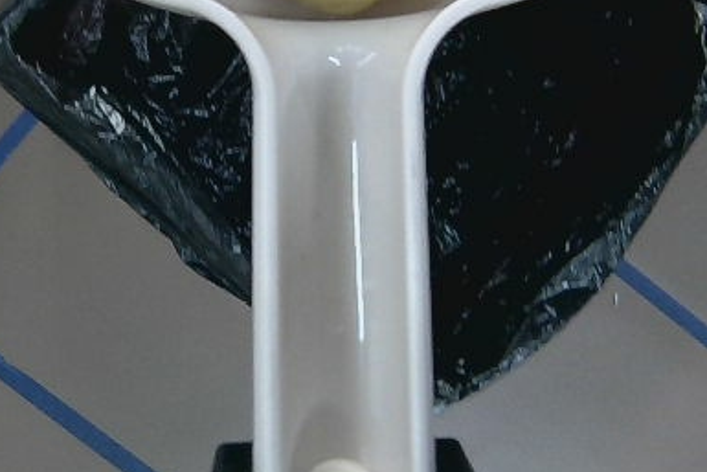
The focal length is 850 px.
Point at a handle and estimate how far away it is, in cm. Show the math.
Pixel: (338, 213)
Opposite edges: (256, 325), (428, 322)
Size in pixels = sqrt((428 - 256)^2 + (325 - 322)^2) = 172 px
True size: about 2.8 cm
Distance = focal length * true size / size in pixels = 850 * 2.8 / 172 = 13.8 cm
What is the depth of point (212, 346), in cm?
43.3
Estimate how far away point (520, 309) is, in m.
0.330
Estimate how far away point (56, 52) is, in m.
0.330
